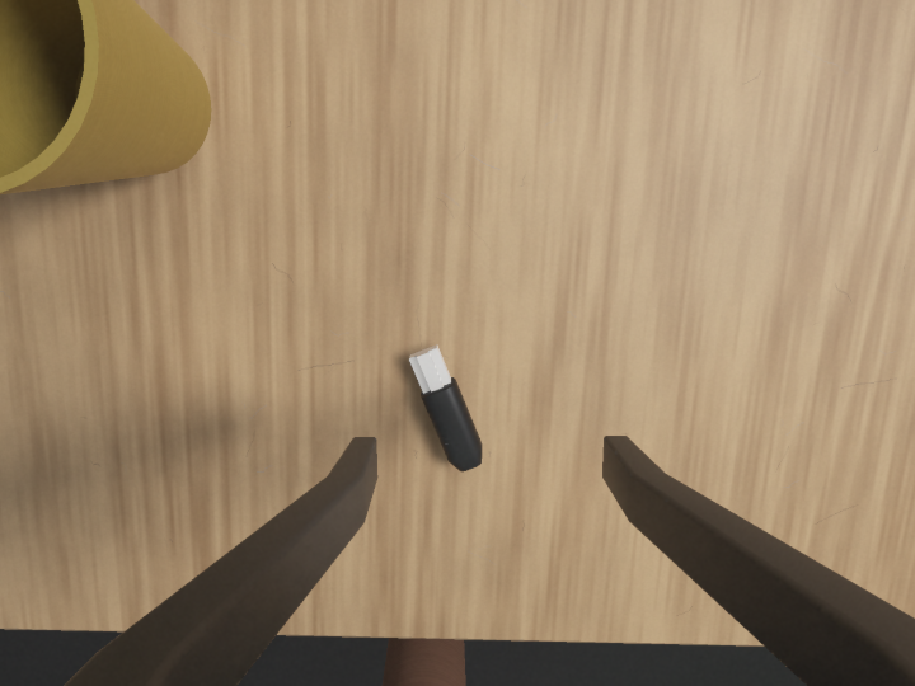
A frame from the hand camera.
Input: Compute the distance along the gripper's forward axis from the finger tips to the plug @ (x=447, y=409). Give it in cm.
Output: about 7 centimeters
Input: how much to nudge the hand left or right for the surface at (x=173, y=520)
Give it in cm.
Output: left by 13 centimeters
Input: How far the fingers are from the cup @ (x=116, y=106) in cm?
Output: about 13 centimeters
